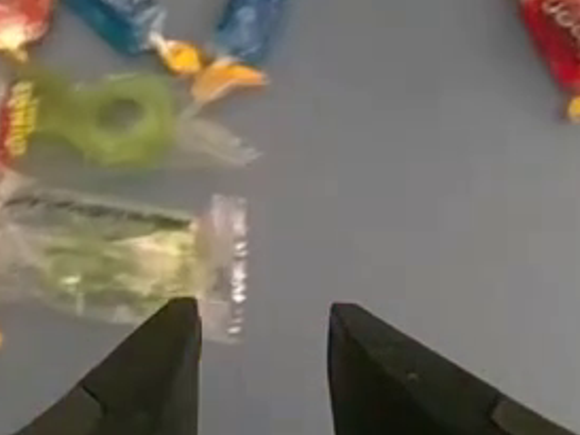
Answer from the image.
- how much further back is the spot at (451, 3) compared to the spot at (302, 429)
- around 2.9 cm
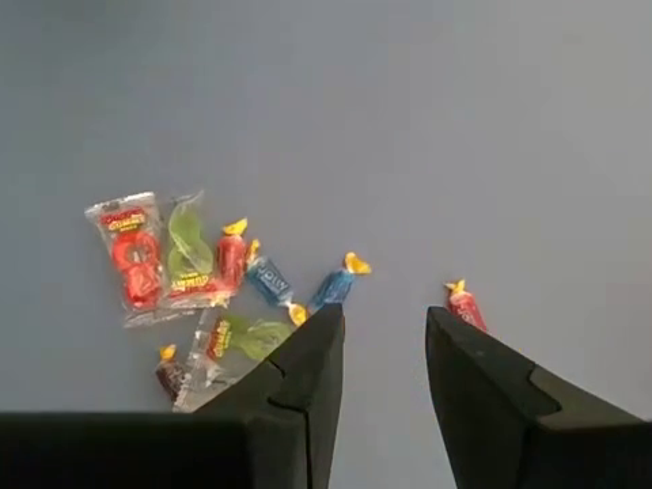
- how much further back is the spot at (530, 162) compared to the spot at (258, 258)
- around 4.6 cm
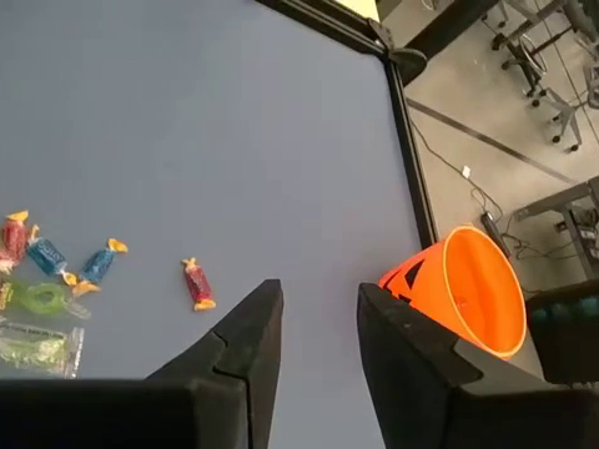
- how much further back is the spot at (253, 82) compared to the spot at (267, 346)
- around 45.7 cm
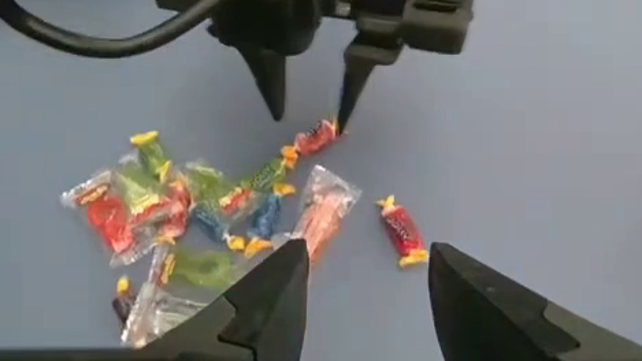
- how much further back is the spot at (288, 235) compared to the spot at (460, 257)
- around 20.4 cm
